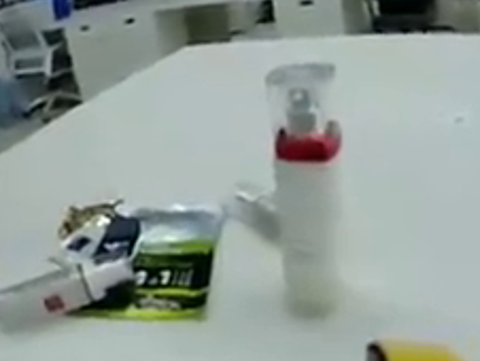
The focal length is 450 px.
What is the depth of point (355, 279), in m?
0.308
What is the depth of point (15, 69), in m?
3.557
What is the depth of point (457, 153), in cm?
43.1
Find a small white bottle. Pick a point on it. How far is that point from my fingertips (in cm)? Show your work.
Where the fingertips would meet: at (213, 338), depth ~ 12.8 cm
Small white bottle: at (304, 132), depth ~ 24.5 cm
Forward = object depth - fingertip depth = 24.5 - 12.8 = 11.7 cm
Right of the fingertips ~ 6.1 cm
Down from the fingertips ~ -6.9 cm
Straight-line distance = sqrt(forward**2 + right**2 + down**2) = sqrt(11.7**2 + 6.1**2 + (-6.9)**2) = 14.9 cm
